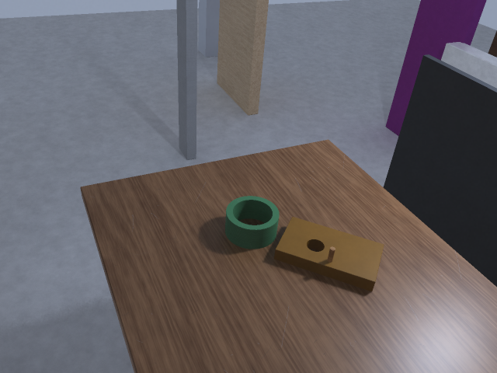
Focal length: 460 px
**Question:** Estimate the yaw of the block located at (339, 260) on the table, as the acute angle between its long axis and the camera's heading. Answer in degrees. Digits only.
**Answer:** 71

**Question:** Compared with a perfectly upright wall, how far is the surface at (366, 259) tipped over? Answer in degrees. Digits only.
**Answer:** 90

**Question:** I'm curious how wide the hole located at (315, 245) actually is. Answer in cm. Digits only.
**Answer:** 3.3

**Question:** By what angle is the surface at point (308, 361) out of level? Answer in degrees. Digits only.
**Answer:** 0

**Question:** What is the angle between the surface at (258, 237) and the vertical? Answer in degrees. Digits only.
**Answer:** 0

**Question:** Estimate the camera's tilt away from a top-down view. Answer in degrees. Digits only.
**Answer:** 54

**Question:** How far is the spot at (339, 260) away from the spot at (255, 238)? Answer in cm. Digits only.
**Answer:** 15.7

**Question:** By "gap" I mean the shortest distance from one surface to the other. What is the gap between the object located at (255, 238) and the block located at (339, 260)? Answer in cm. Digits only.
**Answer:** 1.5

